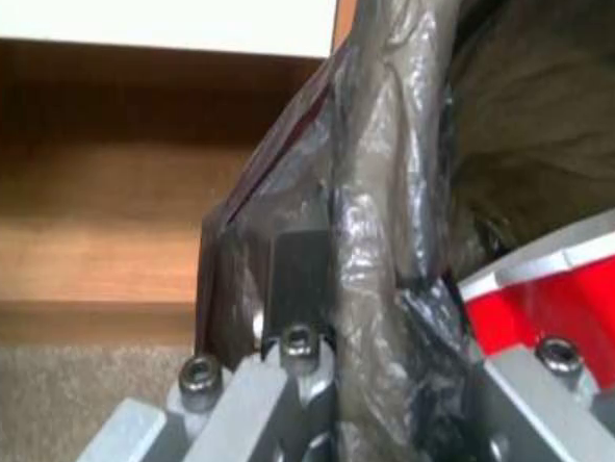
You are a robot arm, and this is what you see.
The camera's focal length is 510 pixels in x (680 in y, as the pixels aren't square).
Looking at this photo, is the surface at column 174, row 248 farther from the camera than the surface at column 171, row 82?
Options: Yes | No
No
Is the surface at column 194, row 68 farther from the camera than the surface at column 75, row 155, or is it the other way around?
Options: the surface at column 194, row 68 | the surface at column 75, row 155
the surface at column 194, row 68
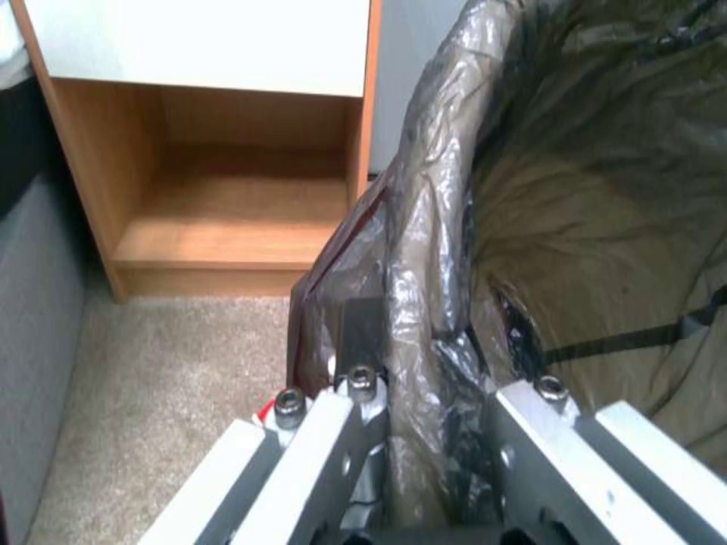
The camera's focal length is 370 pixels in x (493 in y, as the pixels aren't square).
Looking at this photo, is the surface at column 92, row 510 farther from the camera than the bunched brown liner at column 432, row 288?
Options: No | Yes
Yes
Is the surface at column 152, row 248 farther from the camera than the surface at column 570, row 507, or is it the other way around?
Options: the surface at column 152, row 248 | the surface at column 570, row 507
the surface at column 152, row 248
